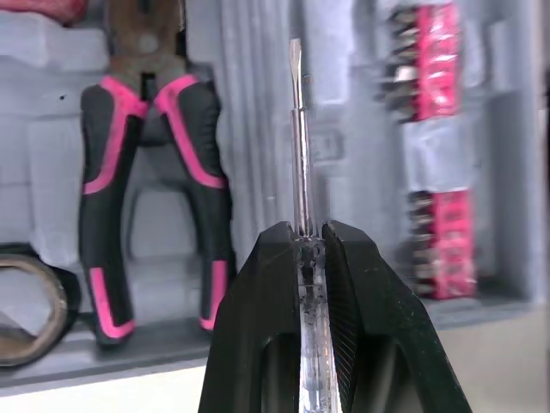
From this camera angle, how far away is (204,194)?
5.06 inches

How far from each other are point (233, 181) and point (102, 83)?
59 mm

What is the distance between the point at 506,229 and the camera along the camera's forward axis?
168 millimetres

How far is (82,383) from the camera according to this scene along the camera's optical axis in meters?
0.128

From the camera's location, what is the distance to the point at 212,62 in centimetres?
13.2

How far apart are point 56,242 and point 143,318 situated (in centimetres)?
4.4

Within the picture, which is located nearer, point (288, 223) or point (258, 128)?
point (288, 223)

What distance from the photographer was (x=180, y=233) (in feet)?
0.436

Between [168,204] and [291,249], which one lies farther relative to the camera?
[168,204]

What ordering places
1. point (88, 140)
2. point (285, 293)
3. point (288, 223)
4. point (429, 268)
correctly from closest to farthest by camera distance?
point (285, 293) < point (288, 223) < point (88, 140) < point (429, 268)

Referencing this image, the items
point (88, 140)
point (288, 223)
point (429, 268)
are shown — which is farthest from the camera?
point (429, 268)

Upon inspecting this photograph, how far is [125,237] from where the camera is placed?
132 millimetres

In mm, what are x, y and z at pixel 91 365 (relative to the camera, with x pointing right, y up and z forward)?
(-70, -61, 127)

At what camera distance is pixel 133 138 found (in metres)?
0.127

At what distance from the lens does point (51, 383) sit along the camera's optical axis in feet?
0.409

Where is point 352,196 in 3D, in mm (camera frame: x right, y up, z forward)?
(34, 4, 148)

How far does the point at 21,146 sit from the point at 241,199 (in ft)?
0.273

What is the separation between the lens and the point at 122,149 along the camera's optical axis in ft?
0.403

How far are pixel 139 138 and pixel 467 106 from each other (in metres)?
0.150

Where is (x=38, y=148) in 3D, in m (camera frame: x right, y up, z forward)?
(-0.088, 0.021, 0.125)

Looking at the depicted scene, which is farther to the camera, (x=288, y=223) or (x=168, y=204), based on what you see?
(x=168, y=204)

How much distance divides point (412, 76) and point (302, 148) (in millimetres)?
65

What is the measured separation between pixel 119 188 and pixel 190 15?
0.234 ft
